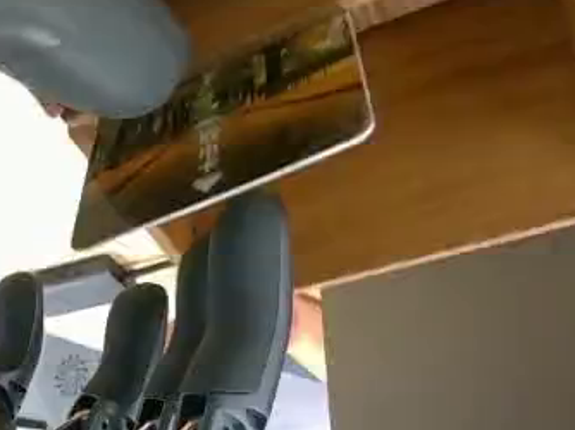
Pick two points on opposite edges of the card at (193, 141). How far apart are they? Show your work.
True size ≈ 5.5 cm
Endpoints: (84, 190), (362, 66)
Size in pixels = √((362 − 84)² + (190 − 66)²) = 304 px
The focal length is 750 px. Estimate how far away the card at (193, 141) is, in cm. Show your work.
Depth = focal length × true size ÷ size in pixels = 750 × 5.5 ÷ 304 = 13.6 cm
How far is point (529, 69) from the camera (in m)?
0.167
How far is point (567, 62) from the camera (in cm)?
16.3
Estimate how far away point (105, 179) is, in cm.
14.0
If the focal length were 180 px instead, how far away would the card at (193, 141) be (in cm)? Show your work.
Depth = focal length × true size ÷ size in pixels = 180 × 5.5 ÷ 304 = 3.3 cm
